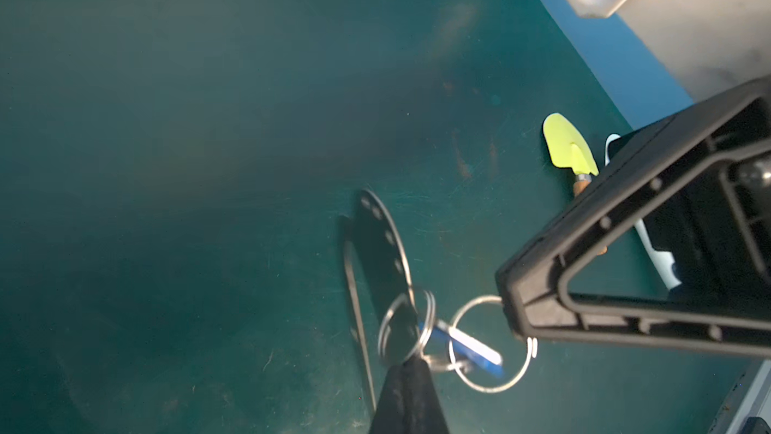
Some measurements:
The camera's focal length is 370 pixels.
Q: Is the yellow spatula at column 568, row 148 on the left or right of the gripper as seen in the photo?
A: right
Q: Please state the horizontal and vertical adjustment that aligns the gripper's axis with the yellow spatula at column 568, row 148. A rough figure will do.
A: right by 21 cm; down by 10 cm
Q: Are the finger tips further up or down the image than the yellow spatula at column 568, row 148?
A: down
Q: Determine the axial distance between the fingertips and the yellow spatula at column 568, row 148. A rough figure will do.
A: 35 cm
